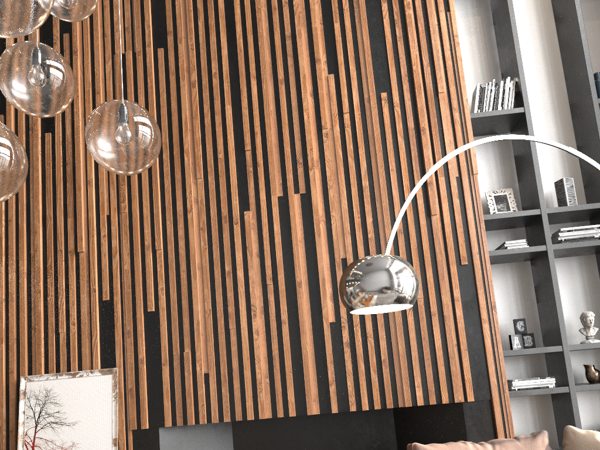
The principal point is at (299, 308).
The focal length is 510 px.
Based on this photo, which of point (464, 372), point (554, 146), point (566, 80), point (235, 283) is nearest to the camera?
point (554, 146)

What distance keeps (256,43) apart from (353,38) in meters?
0.75

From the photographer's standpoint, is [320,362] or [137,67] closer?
[320,362]

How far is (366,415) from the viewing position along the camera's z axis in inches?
157

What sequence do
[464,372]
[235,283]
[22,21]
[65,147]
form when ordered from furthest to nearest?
1. [65,147]
2. [235,283]
3. [464,372]
4. [22,21]

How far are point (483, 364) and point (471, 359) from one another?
9 centimetres

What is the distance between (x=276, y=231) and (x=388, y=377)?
132 cm

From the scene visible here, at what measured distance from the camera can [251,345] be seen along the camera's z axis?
368 centimetres

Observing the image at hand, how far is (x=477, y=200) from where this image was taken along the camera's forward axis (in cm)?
370

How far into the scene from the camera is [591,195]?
4.05m

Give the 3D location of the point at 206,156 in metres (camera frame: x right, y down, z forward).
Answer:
(-0.71, -1.16, 3.91)

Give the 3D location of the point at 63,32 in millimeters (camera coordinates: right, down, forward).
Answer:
(-1912, -2231, 4147)

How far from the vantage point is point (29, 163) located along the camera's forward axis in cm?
401

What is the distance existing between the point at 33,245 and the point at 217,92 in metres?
1.83

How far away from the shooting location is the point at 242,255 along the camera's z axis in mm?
3784

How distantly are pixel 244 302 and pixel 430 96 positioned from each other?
2.07 metres

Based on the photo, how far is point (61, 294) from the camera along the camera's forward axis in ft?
12.5

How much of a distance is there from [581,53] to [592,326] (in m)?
2.13

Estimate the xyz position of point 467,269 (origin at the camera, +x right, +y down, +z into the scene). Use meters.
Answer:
(1.19, -0.28, 3.65)

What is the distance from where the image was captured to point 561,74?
4.30 metres

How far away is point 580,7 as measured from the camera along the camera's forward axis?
4015 mm

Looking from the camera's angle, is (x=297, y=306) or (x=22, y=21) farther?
(x=297, y=306)

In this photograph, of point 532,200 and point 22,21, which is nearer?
point 22,21
